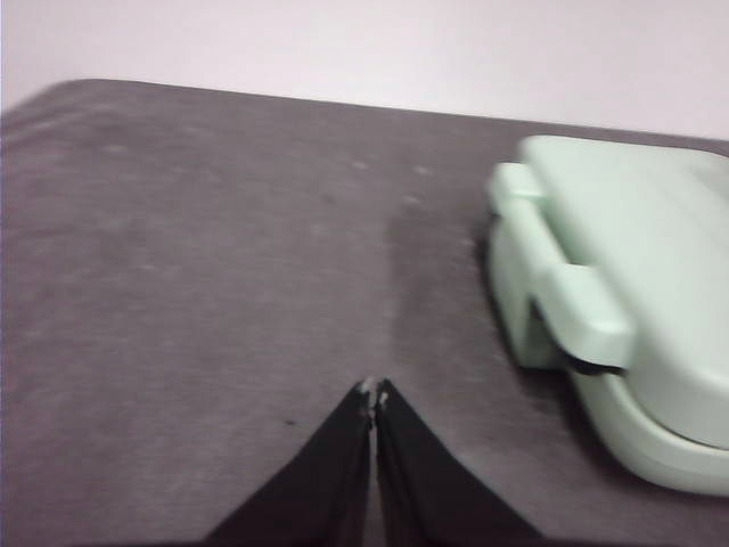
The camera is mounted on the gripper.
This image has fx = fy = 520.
less depth (the griddle cover @ 615,274 vs the point at 575,397) = the griddle cover @ 615,274
farther item, the point at 543,503 vs the point at 109,317 = the point at 109,317
straight-line distance the point at 341,323 to the griddle cover @ 615,274 = 15.9 cm
the point at 32,141 distance from lens = 49.3 cm
depth at the point at 174,349 = 29.0 cm
